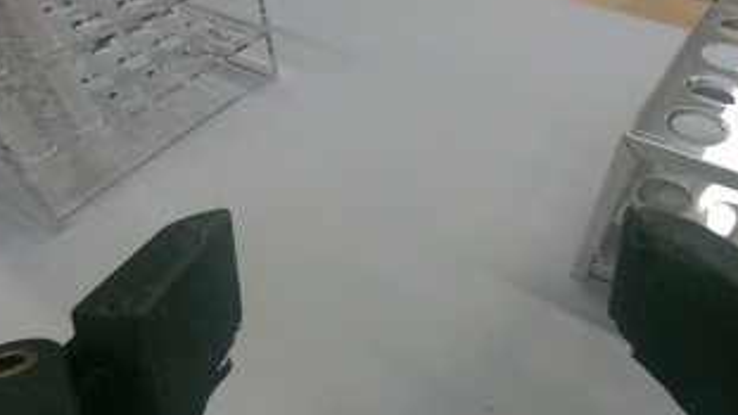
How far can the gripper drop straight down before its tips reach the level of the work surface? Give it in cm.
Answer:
8.3 centimeters
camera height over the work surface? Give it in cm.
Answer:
17.3 centimeters
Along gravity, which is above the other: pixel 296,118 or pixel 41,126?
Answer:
pixel 41,126
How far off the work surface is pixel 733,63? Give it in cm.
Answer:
7.4 centimeters
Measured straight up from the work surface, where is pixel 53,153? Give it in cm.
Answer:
3.2 centimeters
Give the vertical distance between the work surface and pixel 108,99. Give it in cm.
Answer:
3.1 centimeters
